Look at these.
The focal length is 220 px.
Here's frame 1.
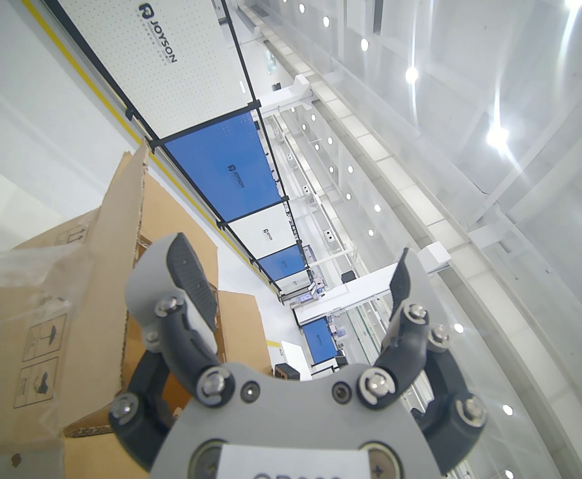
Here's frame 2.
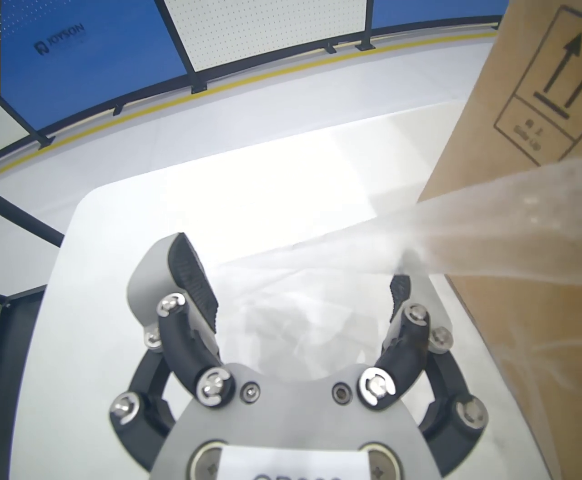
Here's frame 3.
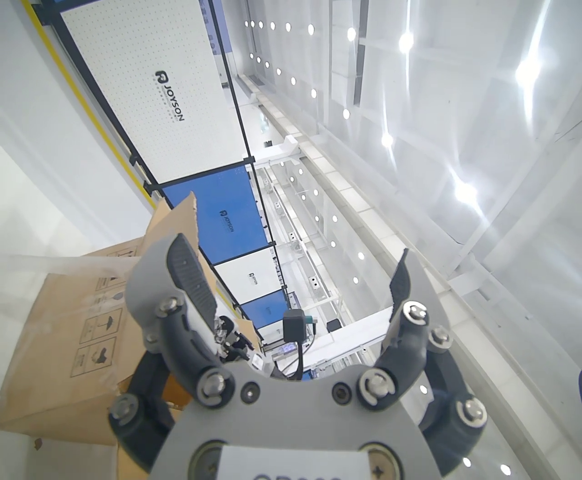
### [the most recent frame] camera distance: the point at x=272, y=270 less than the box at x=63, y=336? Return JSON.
{"estimate": false}

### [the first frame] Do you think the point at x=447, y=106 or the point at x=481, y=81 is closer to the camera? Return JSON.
{"estimate": "point at x=481, y=81"}

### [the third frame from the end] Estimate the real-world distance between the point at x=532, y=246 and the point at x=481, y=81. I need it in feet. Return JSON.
{"estimate_ft": 9.7}

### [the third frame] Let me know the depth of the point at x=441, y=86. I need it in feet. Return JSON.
{"estimate_ft": 11.8}

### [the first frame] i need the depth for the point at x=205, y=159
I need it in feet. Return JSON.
{"estimate_ft": 8.3}

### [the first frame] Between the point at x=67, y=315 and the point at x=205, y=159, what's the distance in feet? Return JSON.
{"estimate_ft": 8.8}

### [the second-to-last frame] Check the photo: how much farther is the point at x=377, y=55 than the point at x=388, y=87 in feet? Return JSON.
{"estimate_ft": 0.8}

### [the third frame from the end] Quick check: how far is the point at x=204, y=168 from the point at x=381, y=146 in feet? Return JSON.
{"estimate_ft": 16.5}

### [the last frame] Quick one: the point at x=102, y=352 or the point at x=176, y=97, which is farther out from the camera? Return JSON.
{"estimate": "point at x=176, y=97"}

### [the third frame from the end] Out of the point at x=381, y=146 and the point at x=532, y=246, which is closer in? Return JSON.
{"estimate": "point at x=532, y=246"}

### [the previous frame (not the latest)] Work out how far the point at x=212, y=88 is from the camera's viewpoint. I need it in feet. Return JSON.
{"estimate_ft": 5.8}

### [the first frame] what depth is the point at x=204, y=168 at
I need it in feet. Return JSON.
{"estimate_ft": 8.6}

